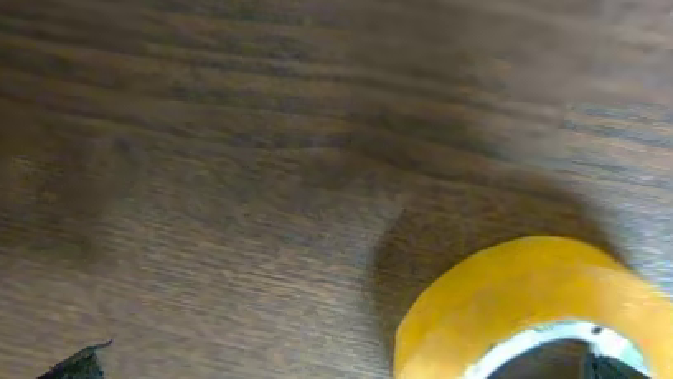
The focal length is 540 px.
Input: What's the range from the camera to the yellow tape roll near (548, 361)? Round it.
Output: Close to 0.11 metres.
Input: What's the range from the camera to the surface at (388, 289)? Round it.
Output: Close to 0.12 metres.
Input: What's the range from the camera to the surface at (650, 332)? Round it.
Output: Close to 0.09 metres.
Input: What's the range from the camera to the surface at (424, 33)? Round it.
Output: Close to 0.10 metres.
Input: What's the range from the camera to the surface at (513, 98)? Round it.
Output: Close to 0.11 metres.
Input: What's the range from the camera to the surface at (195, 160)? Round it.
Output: Close to 0.11 metres.
